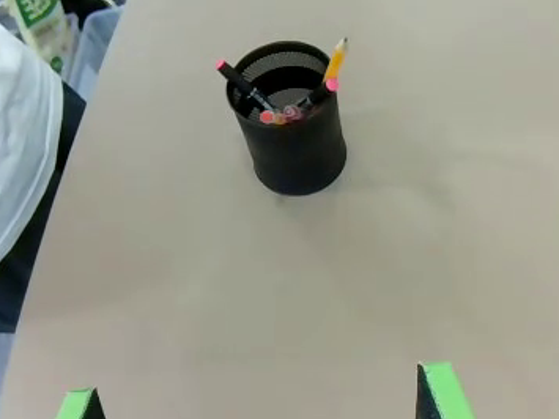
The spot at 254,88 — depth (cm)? Close to 42.3 centimeters.
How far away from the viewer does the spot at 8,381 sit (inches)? Estimated at 17.5 inches.
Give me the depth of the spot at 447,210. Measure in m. Its depth is about 0.452 meters.
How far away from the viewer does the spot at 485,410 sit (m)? The depth is 0.374 meters.
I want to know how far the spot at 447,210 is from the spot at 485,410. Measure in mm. Best guess: 163 millimeters.
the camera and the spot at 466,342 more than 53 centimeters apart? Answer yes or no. No
